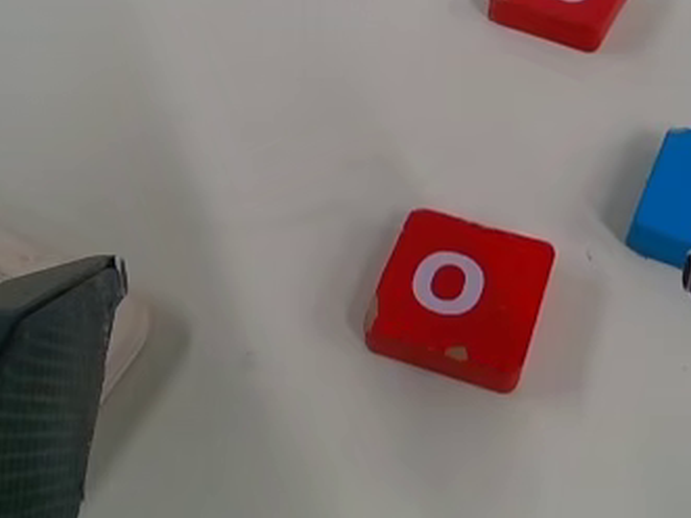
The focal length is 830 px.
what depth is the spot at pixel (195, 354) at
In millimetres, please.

172

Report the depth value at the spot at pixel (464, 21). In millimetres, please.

220

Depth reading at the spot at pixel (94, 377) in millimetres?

97

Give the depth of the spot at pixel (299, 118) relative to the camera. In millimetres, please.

207

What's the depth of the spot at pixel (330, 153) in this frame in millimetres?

199

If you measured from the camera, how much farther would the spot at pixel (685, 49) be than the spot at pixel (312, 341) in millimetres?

34

